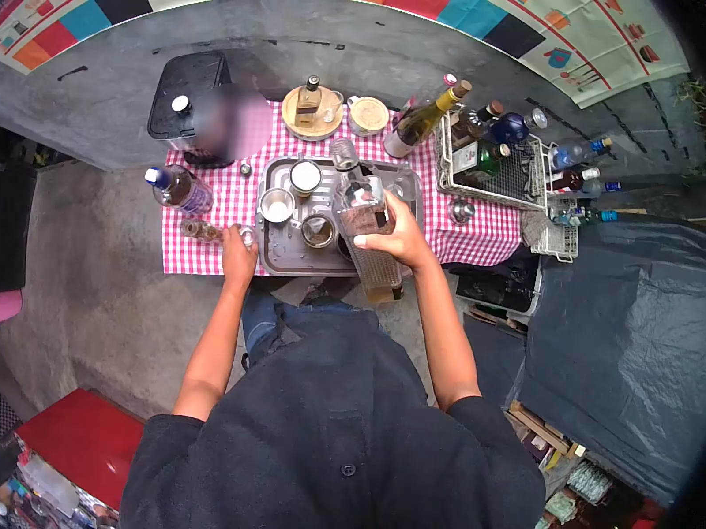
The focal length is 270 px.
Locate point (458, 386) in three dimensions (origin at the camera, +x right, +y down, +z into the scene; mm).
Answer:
(165, 186, 366)

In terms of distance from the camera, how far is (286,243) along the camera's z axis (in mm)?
668

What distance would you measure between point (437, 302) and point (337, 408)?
0.22 metres

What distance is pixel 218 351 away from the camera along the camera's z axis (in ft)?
1.30

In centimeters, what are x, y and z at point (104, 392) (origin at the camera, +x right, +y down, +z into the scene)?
(-167.0, 89.4, 110.3)

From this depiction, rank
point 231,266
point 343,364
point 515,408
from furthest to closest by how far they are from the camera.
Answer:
point 515,408
point 231,266
point 343,364

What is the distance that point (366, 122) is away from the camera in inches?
24.55

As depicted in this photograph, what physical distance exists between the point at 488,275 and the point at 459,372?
98.0cm

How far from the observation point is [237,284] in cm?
49.7

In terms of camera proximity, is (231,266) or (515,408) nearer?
(231,266)

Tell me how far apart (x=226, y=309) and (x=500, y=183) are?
2.764ft

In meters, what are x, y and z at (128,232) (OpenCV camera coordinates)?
(-1.254, -0.188, 1.134)

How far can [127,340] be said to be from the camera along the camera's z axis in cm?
114.7

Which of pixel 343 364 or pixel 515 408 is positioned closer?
pixel 343 364

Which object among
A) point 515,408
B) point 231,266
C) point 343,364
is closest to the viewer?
point 343,364

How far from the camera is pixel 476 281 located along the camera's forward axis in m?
1.32

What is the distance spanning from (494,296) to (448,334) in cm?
103.6

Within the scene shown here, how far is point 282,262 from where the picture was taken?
0.66m

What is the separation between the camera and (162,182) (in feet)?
1.21

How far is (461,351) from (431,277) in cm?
13.0

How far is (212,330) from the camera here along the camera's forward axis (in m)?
0.42

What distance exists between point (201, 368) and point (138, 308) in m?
1.24
